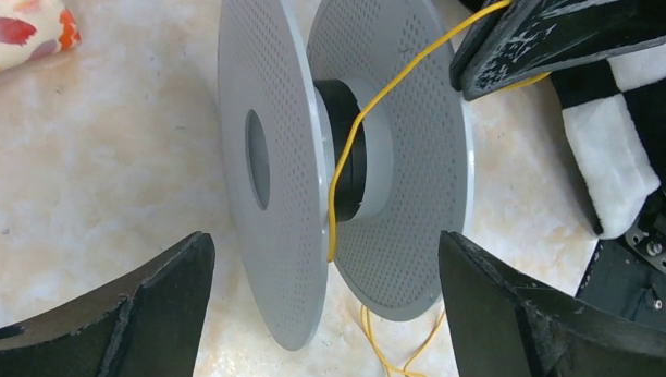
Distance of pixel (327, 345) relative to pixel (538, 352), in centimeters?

Straight line: 28.5 centimeters.

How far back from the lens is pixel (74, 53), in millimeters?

I'd estimate 328 millimeters.

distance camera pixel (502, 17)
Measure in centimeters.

16.0 centimeters from the camera.

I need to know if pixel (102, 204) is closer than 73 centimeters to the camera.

Yep.

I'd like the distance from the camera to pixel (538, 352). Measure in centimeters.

I'd estimate 8.1 centimeters.

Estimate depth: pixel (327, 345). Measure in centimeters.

34.9 centimeters, roughly.

